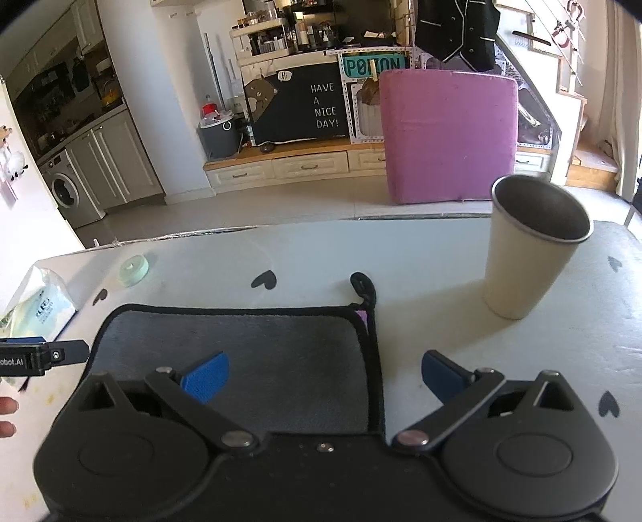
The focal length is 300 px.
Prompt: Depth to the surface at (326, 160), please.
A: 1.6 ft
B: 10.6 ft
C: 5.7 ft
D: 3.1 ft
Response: C

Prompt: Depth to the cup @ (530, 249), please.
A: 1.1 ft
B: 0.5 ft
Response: B

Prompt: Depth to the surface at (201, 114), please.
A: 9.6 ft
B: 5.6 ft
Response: B

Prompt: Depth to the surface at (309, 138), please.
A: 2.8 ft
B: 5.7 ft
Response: B

